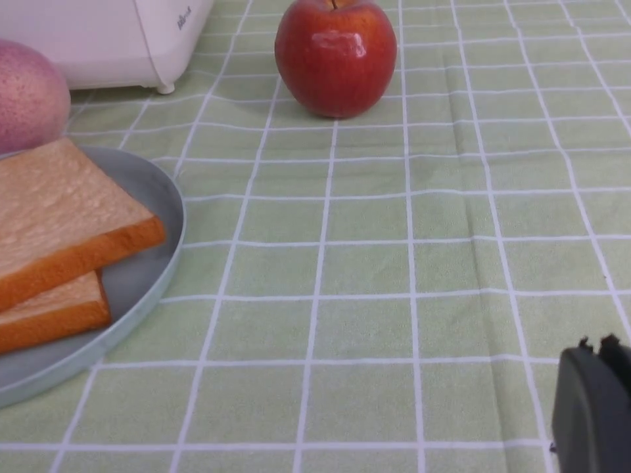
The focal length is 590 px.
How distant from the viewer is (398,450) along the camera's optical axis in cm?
22.9

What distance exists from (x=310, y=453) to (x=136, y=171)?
0.21 m

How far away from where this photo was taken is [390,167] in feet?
1.21

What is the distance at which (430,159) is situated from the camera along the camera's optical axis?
1.223 ft

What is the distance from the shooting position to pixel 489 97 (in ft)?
1.38

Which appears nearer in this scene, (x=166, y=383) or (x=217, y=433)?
(x=217, y=433)

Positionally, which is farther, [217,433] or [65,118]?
[65,118]

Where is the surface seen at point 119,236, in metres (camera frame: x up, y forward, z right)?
(0.000, 0.290, -0.092)

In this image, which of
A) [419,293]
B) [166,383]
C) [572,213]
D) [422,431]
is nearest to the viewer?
[422,431]

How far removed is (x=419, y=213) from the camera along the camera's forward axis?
33.4cm

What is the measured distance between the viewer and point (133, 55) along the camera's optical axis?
1.388 feet

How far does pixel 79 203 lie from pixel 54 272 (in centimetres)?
4.6

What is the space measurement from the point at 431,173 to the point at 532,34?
0.22 m

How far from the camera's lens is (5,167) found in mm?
346

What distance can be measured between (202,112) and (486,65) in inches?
8.63

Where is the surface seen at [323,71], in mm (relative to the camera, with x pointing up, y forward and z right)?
(105, 382, 5)

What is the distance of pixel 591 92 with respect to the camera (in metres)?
0.41

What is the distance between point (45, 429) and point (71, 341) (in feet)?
0.14

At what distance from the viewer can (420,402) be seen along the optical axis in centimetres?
24.4

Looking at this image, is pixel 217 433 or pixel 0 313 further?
pixel 0 313

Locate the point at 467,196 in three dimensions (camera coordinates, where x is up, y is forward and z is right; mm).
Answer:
(24, 341, 88)

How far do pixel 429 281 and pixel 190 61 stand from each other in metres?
0.28

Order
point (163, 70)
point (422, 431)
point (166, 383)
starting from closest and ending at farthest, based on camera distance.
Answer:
point (422, 431), point (166, 383), point (163, 70)
